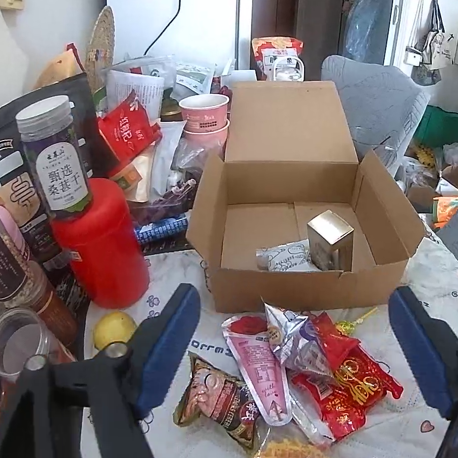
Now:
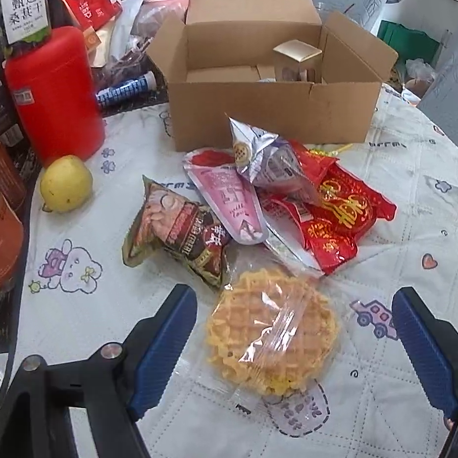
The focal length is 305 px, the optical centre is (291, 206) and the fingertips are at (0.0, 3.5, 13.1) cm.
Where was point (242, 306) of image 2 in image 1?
out of view
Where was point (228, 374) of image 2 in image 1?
out of view
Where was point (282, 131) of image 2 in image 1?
[312, 306]
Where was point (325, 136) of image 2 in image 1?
[352, 303]
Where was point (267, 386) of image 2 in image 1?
out of view
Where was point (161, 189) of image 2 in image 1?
[205, 368]
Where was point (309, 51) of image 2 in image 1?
[341, 229]
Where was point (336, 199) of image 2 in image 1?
[353, 380]
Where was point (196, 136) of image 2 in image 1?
[235, 304]
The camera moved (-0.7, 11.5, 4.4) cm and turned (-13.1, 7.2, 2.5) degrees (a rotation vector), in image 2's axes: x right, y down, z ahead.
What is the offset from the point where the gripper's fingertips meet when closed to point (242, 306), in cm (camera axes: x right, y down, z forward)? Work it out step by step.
In image 1: out of view, so can't triangulate
Depth by eye ~ 18.8 cm
Right of the camera ~ -3.2 cm
Down from the camera ~ 6.5 cm
From the fingertips = (right, down, depth) - fingertips = (-3.2, 6.5, 18.8) - (0.0, 3.5, 13.1) = (-3.2, 3.0, 5.7) cm
Between the fingers? no
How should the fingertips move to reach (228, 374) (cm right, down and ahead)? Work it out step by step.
In image 1: out of view, so can't triangulate
Depth by eye ~ 17.1 cm
Right of the camera ~ -4.0 cm
Down from the camera ~ 10.7 cm
From the fingertips = (right, down, depth) - fingertips = (-4.0, 10.7, 17.1) - (0.0, 3.5, 13.1) = (-4.0, 7.2, 4.0) cm
Between the fingers? no
